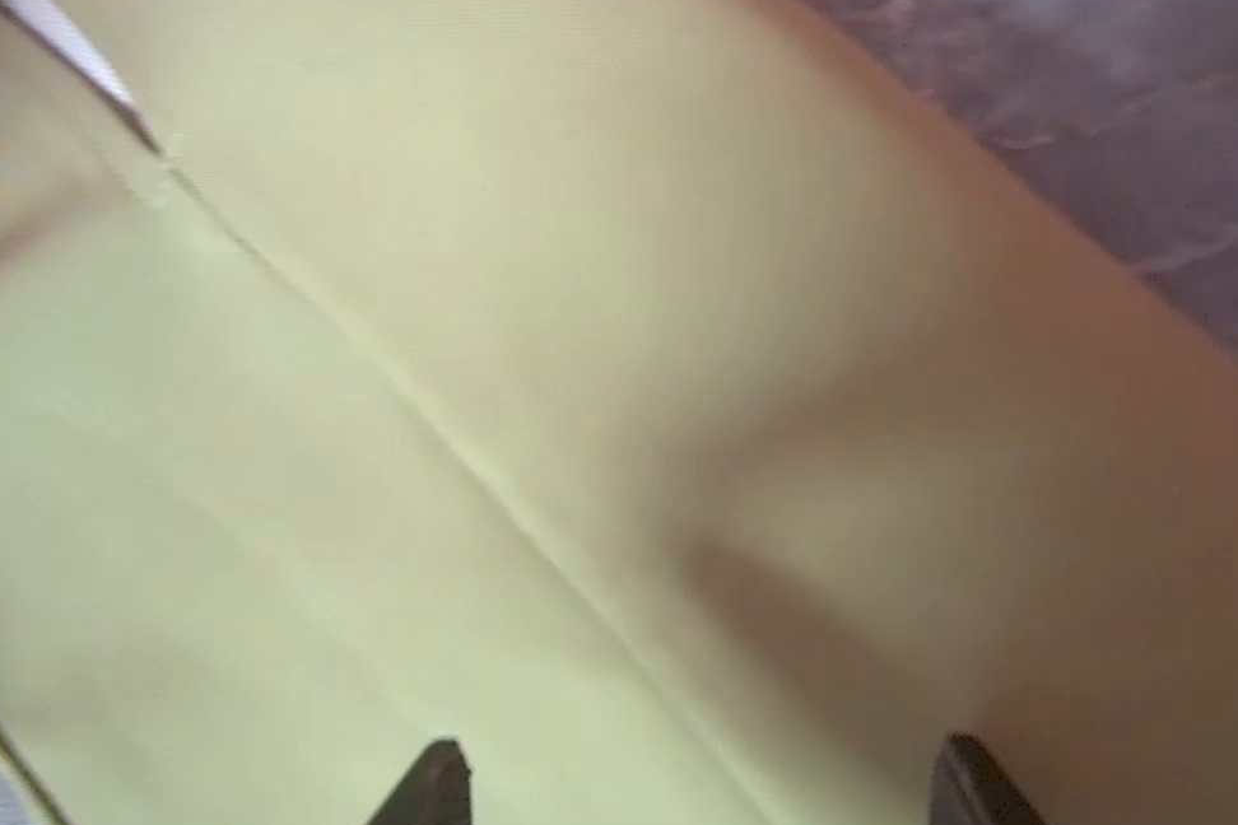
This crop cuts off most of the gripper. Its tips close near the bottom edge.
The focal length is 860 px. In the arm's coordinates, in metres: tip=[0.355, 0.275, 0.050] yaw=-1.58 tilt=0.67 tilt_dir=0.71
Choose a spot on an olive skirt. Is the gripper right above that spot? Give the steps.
Olive skirt: at (540, 422)
Spot straight below the gripper: (765, 698)
Gap right in the picture ≈ -0.033 m
Gap up in the picture ≈ 0.034 m
Picture right, in the arm's axes = (cos(yaw), sin(yaw)) = (cos(-1.58), sin(-1.58)) = (-0.009, -1.000)
Picture up, in the arm's axes = (-sin(yaw), cos(yaw)) = (1.000, -0.009)
Move = gap right · picture right + gap up · picture up = -0.033 · (-0.009, -1.000) + 0.034 · (1.000, -0.009) = (0.034, 0.033) m
Target = tip + move = (0.355, 0.275) + (0.034, 0.033) = (0.389, 0.308) m
Length of the move = √(0.034² + 0.033²) = 0.047 m
Lined up (within 0.02 m)? 0.047 ≥ 0.02, so no
